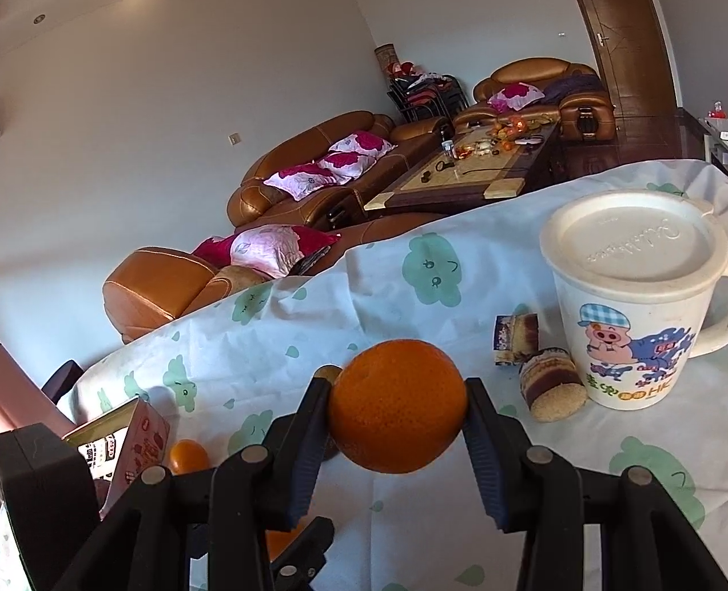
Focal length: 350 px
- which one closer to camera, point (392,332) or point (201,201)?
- point (392,332)
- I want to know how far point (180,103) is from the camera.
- 2.24 m
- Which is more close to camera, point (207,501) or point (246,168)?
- point (207,501)
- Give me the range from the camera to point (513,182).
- 1.28 m
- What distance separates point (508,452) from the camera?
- 0.07 m
